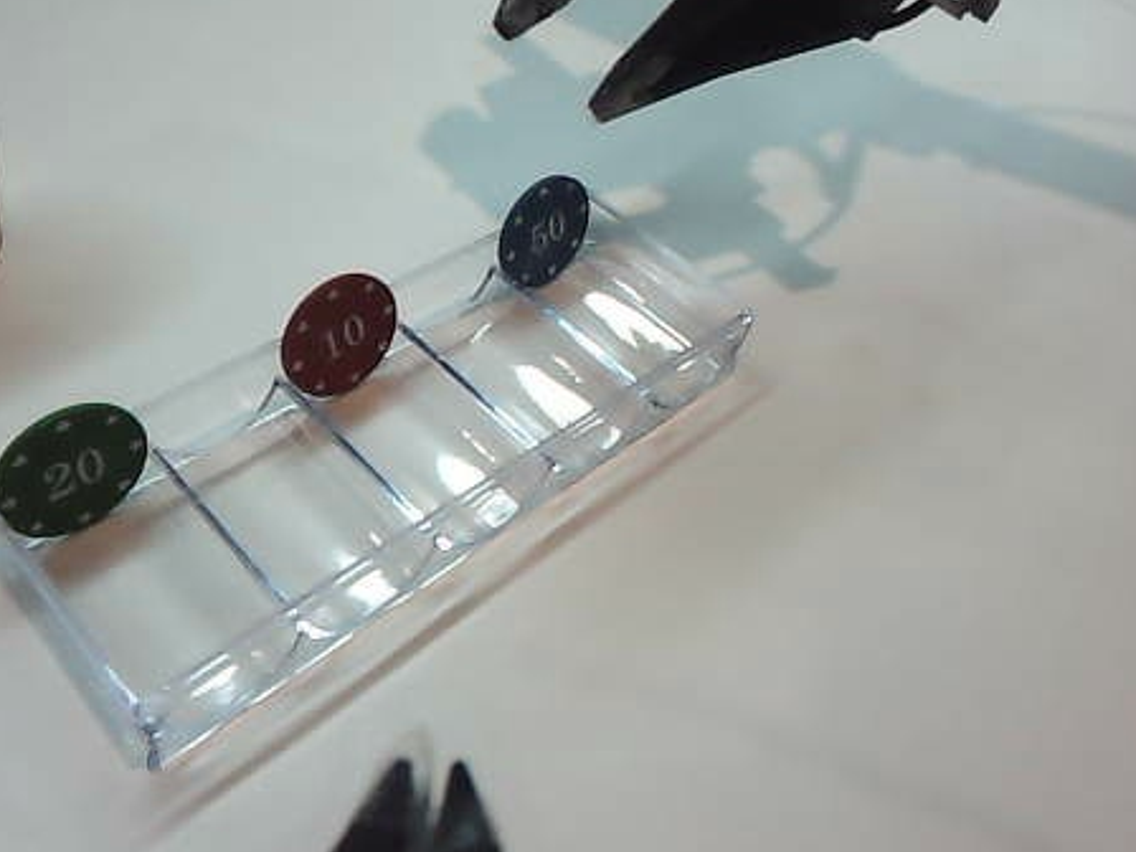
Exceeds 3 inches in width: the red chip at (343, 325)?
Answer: No.
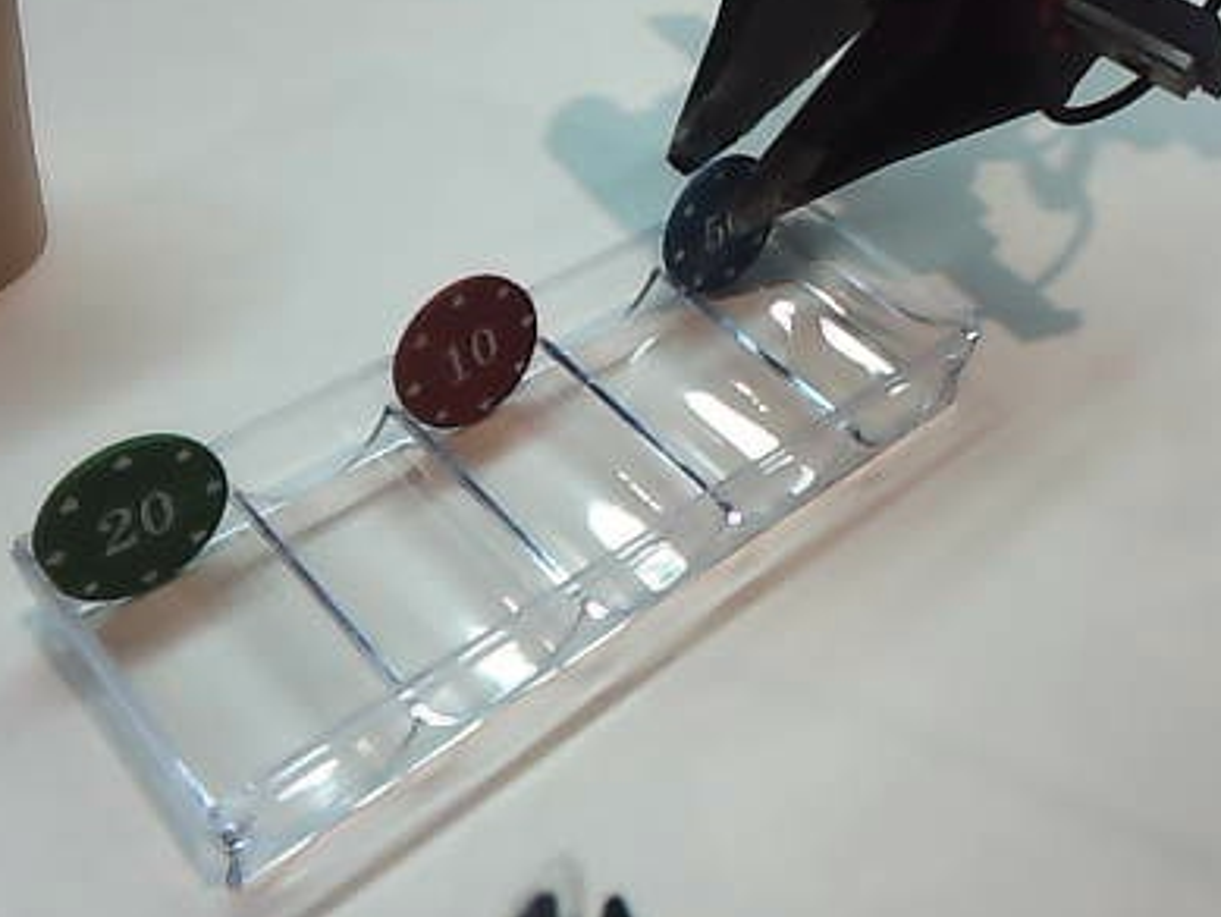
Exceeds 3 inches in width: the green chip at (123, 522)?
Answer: No.
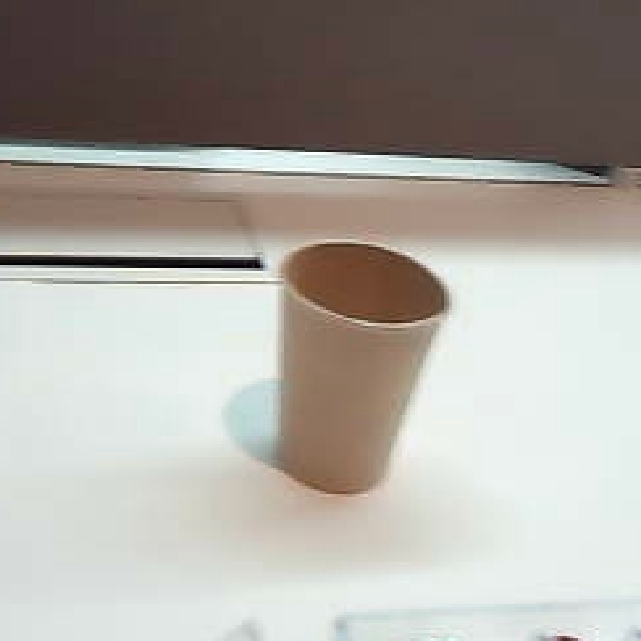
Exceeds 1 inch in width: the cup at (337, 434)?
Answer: Yes.
